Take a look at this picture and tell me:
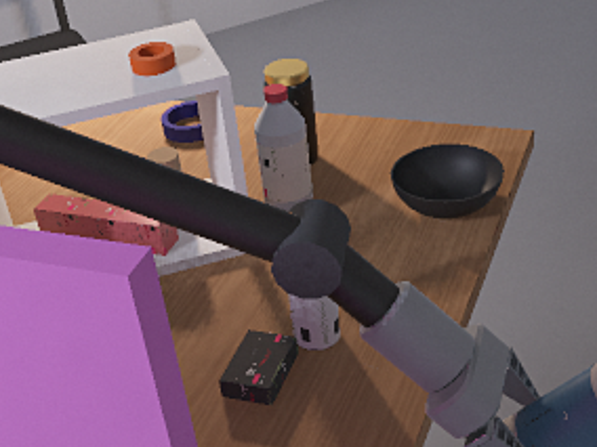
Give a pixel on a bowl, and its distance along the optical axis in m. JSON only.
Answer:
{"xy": [446, 179], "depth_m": 1.354}

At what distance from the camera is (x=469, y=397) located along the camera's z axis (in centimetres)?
70.9

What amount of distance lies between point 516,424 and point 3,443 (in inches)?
16.75

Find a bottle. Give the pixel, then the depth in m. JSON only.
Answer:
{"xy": [579, 422], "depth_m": 0.714}

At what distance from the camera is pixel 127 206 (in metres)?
0.699

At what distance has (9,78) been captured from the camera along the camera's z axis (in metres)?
1.193

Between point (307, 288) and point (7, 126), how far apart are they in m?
0.239

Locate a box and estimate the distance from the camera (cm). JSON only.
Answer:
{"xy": [101, 223], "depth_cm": 126.5}

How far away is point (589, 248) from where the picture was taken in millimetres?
2505

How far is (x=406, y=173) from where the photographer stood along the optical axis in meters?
1.341

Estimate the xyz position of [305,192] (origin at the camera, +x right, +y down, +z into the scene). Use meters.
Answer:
(0.010, -0.042, 1.343)

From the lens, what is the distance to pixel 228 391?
3.417 feet

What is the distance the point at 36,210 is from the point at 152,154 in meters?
0.170

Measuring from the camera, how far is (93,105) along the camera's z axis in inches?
43.56

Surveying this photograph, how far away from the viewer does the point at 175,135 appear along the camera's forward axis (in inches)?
60.49

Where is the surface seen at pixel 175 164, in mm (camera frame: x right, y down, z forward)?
(-161, -77, 1293)
